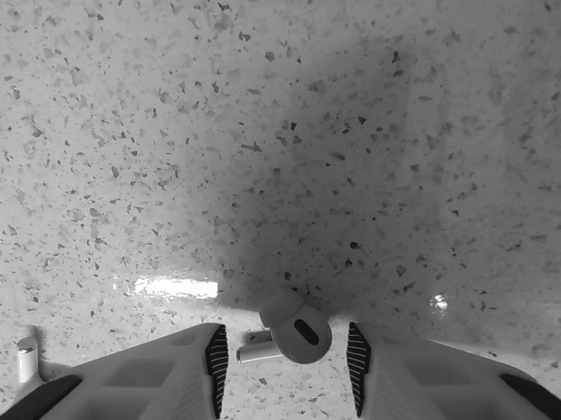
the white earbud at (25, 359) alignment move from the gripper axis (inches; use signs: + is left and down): [3.7, 1.1]
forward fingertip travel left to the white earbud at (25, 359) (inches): 0.7
